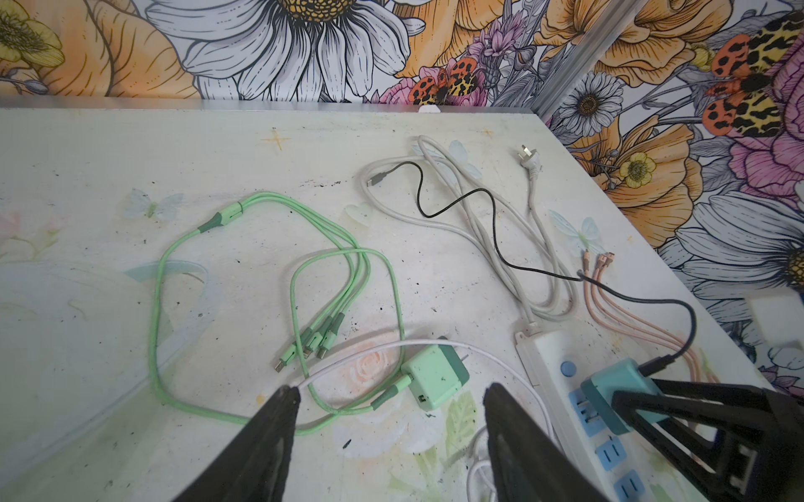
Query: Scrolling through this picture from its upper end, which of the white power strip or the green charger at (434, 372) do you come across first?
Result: The green charger
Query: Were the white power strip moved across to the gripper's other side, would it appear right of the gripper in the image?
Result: No
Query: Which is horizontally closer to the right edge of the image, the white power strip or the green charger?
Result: The white power strip
